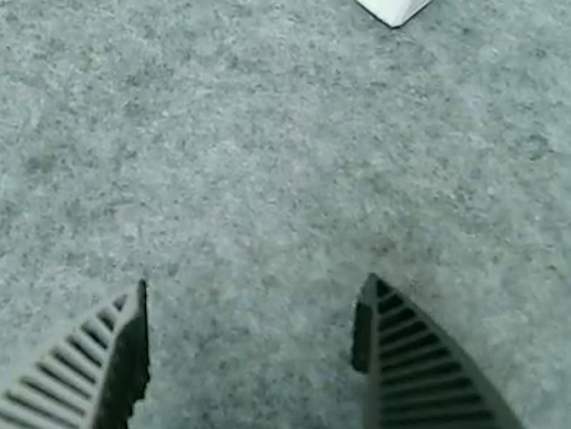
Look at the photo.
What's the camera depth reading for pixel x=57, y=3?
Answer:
Around 6.7 inches
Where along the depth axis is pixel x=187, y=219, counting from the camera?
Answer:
Around 6.5 inches
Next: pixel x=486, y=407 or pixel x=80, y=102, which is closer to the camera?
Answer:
Pixel x=486, y=407
